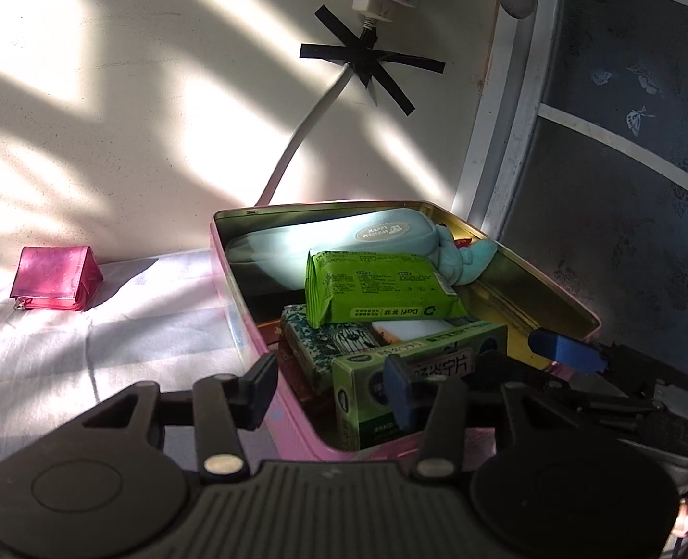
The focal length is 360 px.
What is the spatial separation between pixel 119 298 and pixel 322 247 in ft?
0.707

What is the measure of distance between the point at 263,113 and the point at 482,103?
0.376 metres

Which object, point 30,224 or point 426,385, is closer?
point 426,385

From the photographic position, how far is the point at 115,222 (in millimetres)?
354

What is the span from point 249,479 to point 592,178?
586 mm

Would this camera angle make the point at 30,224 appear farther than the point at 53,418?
Yes

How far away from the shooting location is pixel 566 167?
475 millimetres

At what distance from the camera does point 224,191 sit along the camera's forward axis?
409mm

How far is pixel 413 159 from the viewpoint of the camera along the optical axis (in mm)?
531

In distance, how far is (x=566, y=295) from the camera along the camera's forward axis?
0.320 meters

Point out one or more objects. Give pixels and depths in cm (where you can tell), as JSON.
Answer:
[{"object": "white-framed dark patterned panel", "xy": [627, 161], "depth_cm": 37.9}, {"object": "green carton", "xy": [357, 394], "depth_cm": 17.8}, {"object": "light blue pouch", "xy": [338, 243]}, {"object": "pink tin box", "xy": [237, 316]}, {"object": "patterned green box", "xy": [318, 348], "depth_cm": 23.4}, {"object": "pink purse", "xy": [56, 279], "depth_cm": 27.6}]

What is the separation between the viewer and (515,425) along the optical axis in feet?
0.236

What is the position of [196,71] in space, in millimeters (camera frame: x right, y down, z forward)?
(-154, -222, 311)

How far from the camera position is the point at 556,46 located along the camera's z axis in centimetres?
41.5

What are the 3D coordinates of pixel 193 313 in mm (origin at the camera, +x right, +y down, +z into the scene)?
(-142, 32, 318)

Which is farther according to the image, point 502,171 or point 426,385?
point 502,171

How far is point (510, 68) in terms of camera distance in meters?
0.464

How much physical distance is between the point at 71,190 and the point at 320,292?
30.5cm
